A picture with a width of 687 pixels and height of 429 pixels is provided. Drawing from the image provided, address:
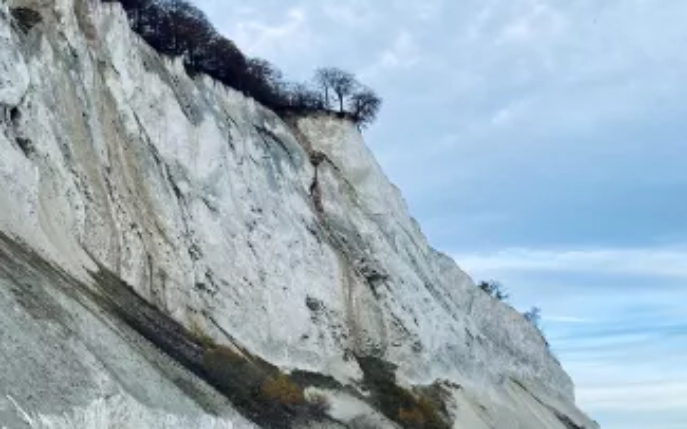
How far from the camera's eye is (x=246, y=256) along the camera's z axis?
76695mm

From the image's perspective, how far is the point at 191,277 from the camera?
72.1m

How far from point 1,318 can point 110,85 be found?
3480cm

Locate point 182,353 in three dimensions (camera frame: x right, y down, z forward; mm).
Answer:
(-8671, 7582, 58911)

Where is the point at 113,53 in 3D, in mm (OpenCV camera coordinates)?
(-15189, -10561, 73311)

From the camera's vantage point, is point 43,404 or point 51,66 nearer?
point 43,404

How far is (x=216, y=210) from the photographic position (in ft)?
250

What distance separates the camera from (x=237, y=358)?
68.8 metres

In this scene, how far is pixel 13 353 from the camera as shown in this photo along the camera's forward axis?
127 feet

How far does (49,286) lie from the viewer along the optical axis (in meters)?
47.0

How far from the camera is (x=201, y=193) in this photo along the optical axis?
75568mm

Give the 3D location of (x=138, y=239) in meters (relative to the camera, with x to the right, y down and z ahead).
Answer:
(-12.89, 1.65, 69.18)

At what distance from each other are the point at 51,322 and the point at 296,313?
36618 millimetres

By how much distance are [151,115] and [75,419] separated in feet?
119

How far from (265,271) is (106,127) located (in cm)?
1540

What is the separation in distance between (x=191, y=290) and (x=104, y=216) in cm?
855

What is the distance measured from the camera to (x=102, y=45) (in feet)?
240

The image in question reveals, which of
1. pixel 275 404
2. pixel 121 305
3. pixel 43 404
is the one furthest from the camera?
pixel 275 404

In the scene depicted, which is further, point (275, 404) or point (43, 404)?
point (275, 404)

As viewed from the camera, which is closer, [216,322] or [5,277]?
[5,277]

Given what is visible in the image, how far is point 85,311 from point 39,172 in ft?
49.1

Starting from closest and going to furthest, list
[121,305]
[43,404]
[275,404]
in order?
1. [43,404]
2. [121,305]
3. [275,404]

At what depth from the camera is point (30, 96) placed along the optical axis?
206 feet
